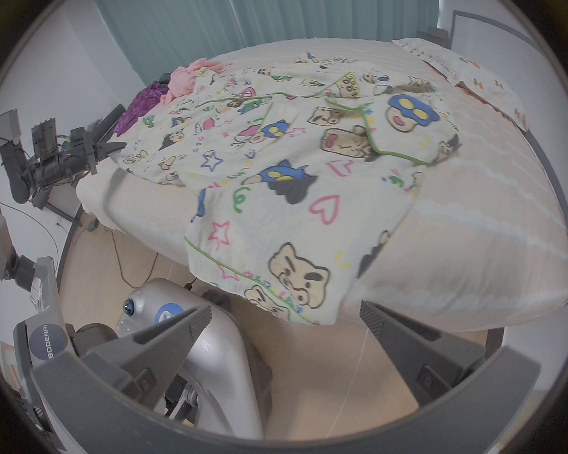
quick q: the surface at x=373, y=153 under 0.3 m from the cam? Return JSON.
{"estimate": true}
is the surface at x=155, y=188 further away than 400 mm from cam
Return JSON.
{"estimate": false}
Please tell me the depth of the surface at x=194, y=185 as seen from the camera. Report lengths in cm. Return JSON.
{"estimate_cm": 15.1}
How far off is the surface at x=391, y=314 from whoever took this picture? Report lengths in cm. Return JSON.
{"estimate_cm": 6.6}
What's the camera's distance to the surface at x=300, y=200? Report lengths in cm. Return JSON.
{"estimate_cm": 11.1}
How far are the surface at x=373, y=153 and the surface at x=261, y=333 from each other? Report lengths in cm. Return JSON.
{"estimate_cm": 53.9}
